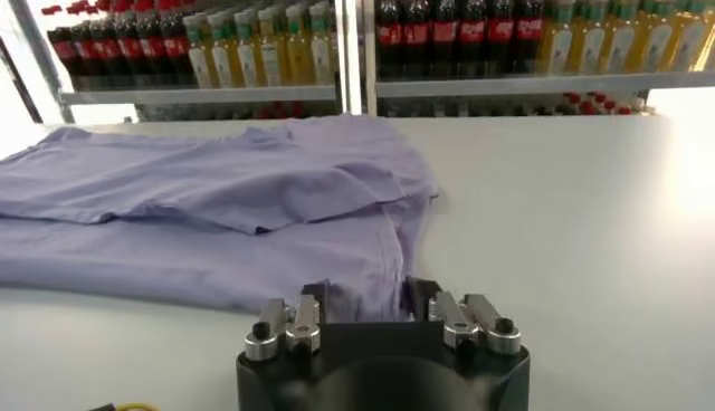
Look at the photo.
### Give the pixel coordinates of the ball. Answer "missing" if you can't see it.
missing

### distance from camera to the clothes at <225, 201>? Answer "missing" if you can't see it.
12.6 inches

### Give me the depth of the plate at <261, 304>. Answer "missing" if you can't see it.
missing

